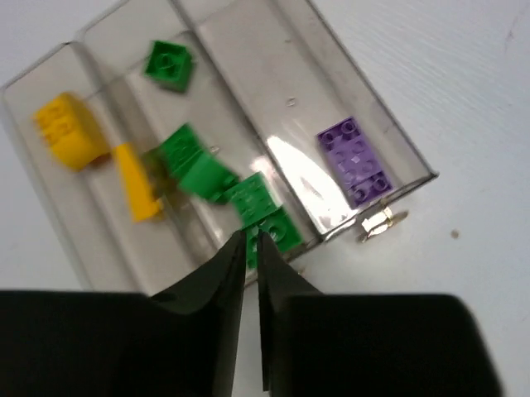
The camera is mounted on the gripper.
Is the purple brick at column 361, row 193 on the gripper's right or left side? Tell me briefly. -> Right, no doubt.
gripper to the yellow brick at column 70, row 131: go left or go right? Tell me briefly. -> Should be left.
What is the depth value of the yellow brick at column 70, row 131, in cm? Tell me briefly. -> Somewhere near 26 centimetres.
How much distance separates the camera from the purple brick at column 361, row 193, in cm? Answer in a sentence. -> I'd say 24 centimetres.
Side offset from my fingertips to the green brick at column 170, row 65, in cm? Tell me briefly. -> Just about 7 centimetres to the left.
